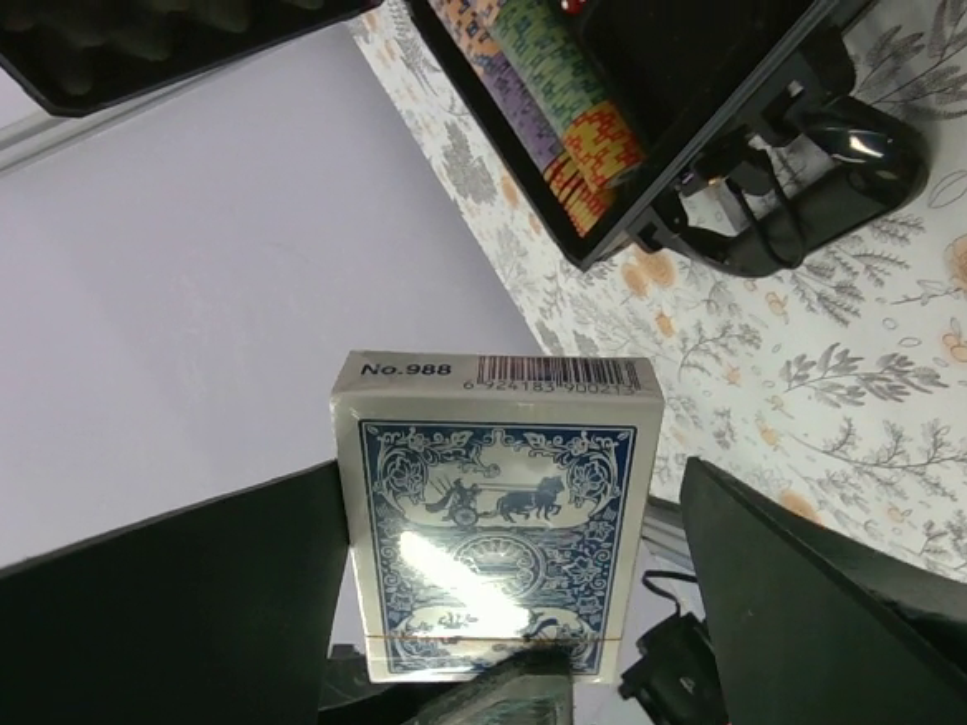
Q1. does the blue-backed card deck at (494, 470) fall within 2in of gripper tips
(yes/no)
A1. yes

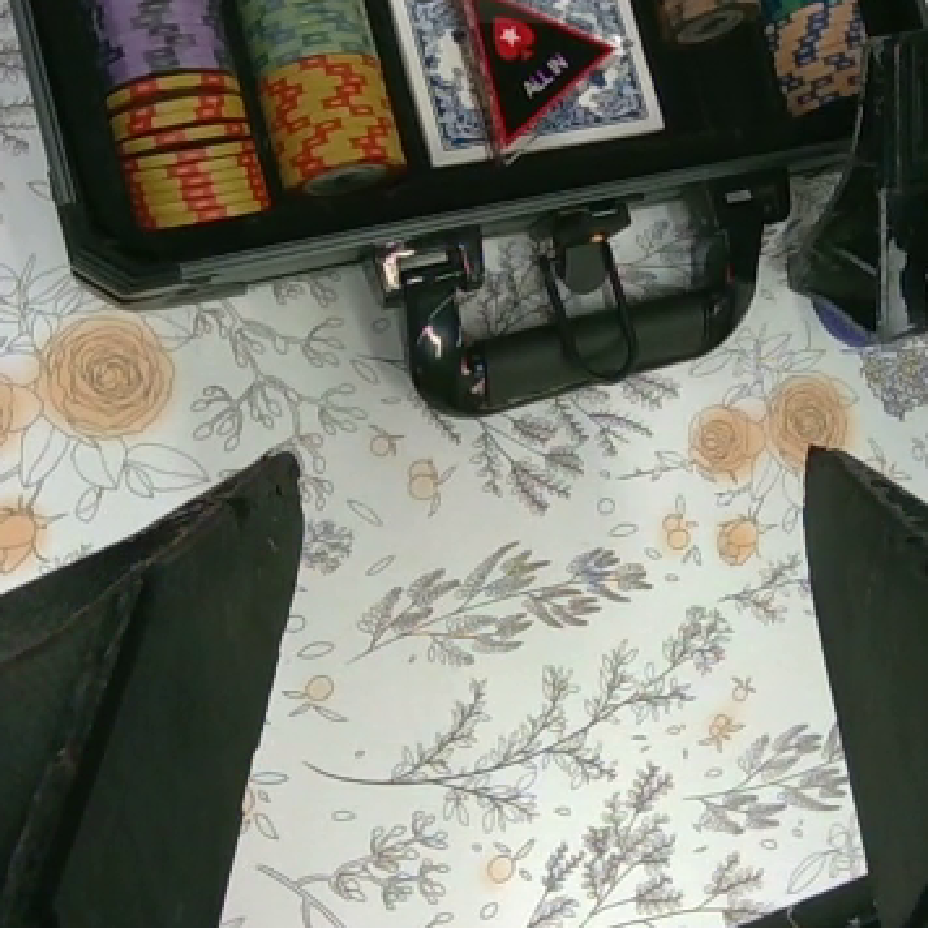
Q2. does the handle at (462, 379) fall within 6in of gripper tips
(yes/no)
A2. no

